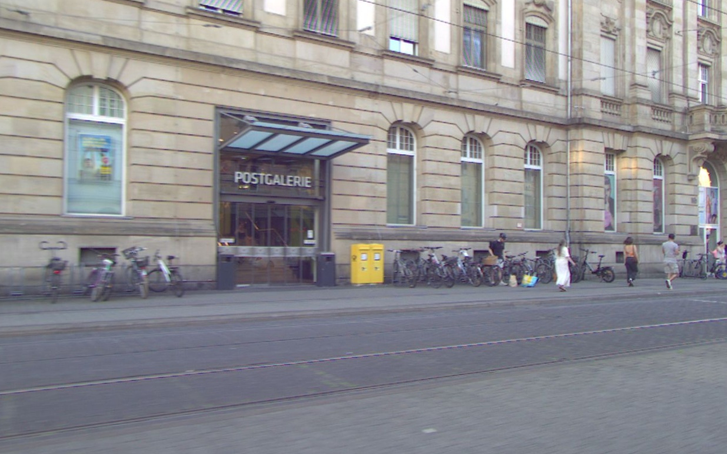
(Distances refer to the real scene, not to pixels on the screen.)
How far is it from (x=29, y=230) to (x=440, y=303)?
1002 cm

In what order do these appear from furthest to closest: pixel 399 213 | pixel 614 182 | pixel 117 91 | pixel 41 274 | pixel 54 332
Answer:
pixel 614 182 > pixel 399 213 > pixel 117 91 > pixel 41 274 > pixel 54 332

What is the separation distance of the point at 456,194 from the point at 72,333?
51.1ft

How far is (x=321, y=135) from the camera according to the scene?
15.8 metres

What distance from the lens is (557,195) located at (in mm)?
24928

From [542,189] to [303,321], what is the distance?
17082 millimetres

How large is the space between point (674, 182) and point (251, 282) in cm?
2108

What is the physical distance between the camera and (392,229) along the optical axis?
1995 centimetres

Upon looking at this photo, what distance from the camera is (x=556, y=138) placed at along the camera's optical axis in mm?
24848

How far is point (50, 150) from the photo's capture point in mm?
14251

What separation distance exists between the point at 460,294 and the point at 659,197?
18.0 meters

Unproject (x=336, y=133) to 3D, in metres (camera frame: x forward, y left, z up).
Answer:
(16.09, 0.76, 2.51)

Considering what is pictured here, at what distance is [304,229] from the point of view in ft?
60.7

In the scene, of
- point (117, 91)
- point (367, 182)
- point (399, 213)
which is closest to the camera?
point (117, 91)

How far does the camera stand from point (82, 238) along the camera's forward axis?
14.4 meters

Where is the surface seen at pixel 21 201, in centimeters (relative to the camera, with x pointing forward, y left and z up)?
(1385, 843, 61)

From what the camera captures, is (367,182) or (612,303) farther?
(367,182)

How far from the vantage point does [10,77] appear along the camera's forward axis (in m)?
13.8

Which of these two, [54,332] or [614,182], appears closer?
[54,332]

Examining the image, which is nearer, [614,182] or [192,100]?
[192,100]

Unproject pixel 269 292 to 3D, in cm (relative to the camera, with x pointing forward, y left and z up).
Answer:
(1475, 244, -162)

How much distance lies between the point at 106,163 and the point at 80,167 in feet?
2.37

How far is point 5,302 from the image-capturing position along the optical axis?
11673mm
